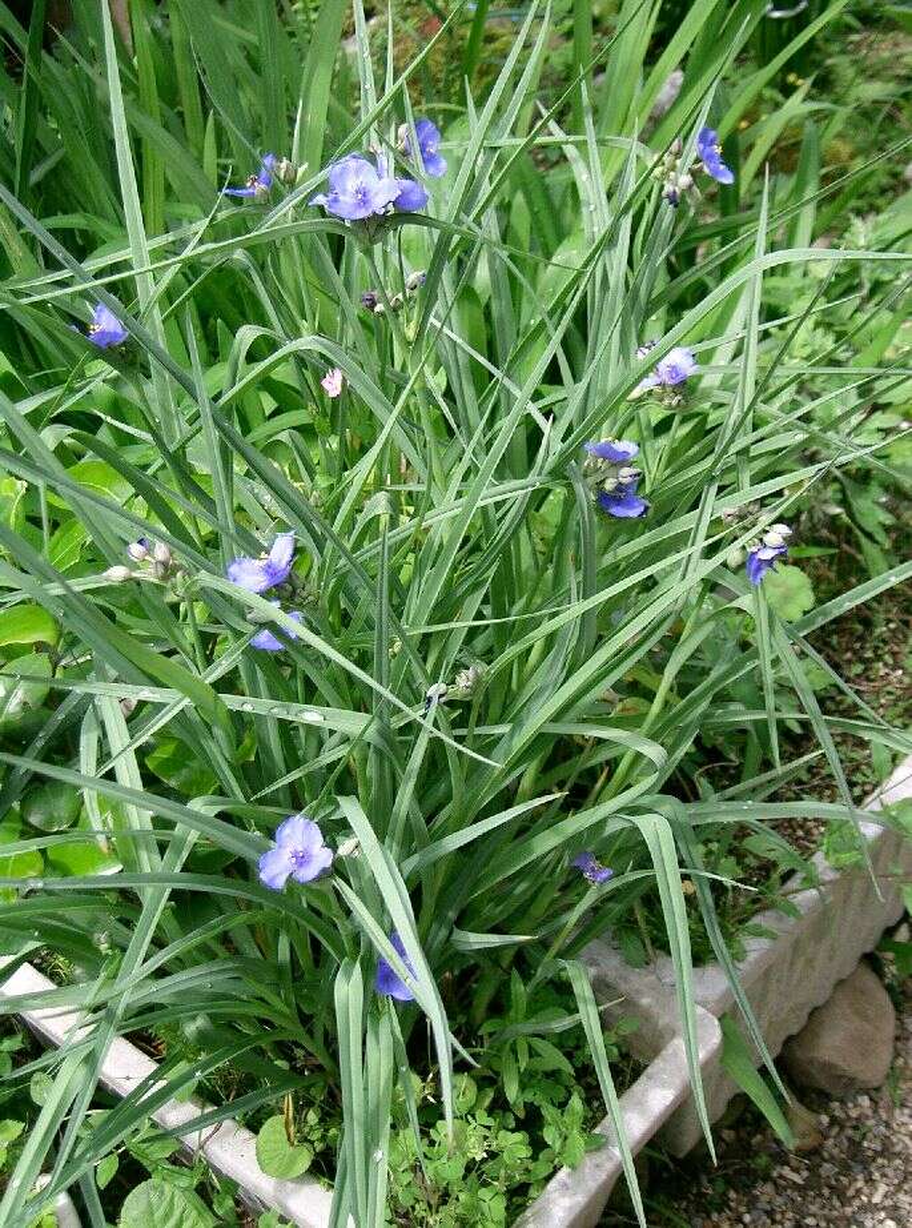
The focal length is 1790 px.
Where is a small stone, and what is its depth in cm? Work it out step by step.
Pixel: (846, 1039)
Edge pixels: (819, 1088), (879, 979)
Apparent span = sqrt((879 - 819)**2 + (1088 - 979)**2) = 124 px
True span ~ 8.0 cm
Depth = focal length * true span / apparent span = 1790 * 8.0 / 124 = 115.5 cm
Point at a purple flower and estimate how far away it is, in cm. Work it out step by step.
Pixel: (357, 189)
Edge pixels: (313, 197), (398, 185)
Apparent span = sqrt((398 - 313)**2 + (197 - 185)**2) = 86 px
True span ~ 3.7 cm
Depth = focal length * true span / apparent span = 1790 * 3.7 / 86 = 77.0 cm
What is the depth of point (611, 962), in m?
1.00
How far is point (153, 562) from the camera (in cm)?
74.5
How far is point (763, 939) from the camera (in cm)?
102.4
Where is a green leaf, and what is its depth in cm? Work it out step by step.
Pixel: (751, 1079)
Edge pixels: (720, 1020), (790, 1146)
Apparent span = sqrt((790 - 720)**2 + (1146 - 1020)**2) = 144 px
True span ~ 7.8 cm
Depth = focal length * true span / apparent span = 1790 * 7.8 / 144 = 97.0 cm
